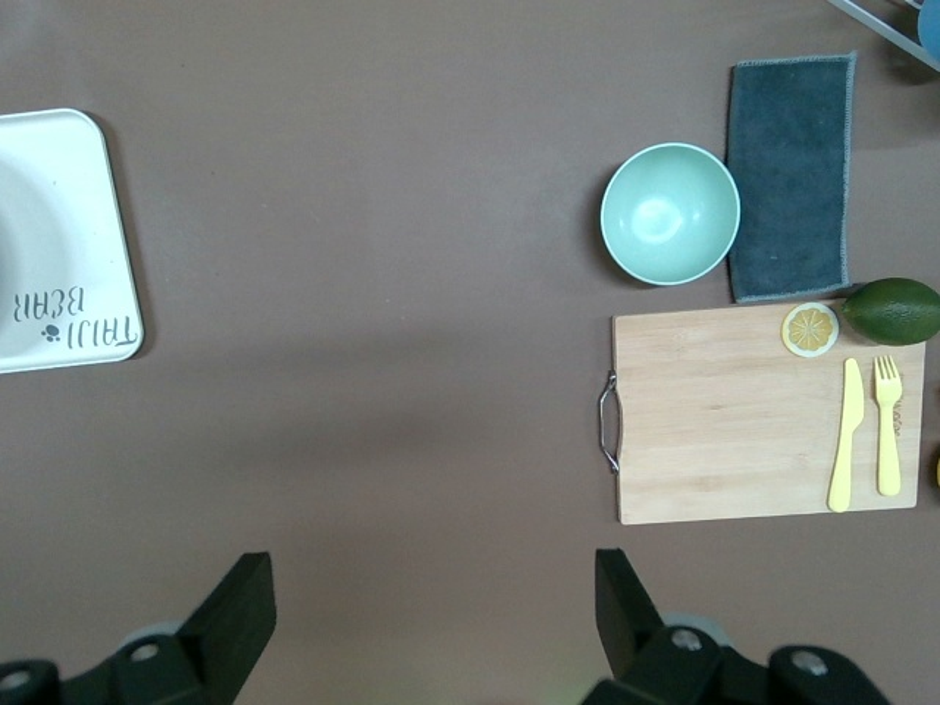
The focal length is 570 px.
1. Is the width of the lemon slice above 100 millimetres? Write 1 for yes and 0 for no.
0
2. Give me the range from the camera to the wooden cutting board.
about 615 millimetres
